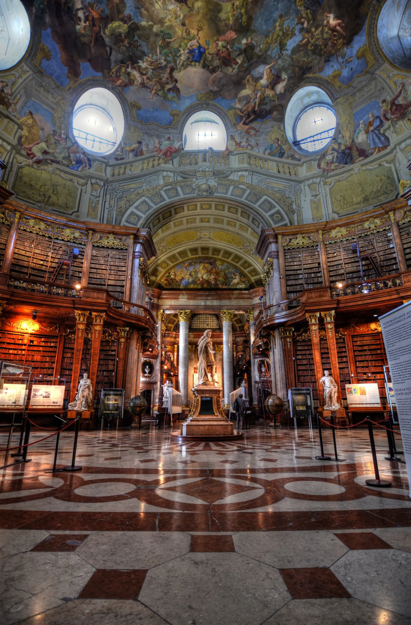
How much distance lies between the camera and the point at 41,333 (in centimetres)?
1372

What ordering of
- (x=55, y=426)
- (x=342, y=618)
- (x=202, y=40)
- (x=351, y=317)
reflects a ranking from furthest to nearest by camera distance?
(x=202, y=40)
(x=351, y=317)
(x=55, y=426)
(x=342, y=618)

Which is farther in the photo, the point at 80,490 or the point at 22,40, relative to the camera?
the point at 22,40

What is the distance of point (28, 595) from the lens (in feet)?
3.92

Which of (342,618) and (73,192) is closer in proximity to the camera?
(342,618)

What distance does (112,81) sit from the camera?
16906 mm

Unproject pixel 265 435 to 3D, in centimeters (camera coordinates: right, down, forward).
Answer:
(179, 367, 940)

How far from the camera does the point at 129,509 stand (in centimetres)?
231

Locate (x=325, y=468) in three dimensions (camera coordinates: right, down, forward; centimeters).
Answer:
(147, 191, 387)

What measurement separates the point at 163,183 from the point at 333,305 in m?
11.5

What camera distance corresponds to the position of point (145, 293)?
19.9m

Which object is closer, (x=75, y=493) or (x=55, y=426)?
(x=75, y=493)

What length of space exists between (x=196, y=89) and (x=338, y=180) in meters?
9.50

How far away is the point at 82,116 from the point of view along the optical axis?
57.0 ft

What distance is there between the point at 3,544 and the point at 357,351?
14.5m

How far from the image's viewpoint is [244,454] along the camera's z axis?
17.3 feet

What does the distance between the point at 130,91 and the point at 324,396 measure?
1832 centimetres

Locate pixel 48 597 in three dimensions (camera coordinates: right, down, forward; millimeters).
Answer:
(-589, 1072, 1188)

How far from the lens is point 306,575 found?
1.36 m

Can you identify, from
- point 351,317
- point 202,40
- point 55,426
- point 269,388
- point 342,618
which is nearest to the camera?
point 342,618

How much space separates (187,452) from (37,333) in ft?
35.4

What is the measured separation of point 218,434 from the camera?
820 centimetres

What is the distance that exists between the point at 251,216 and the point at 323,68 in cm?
816
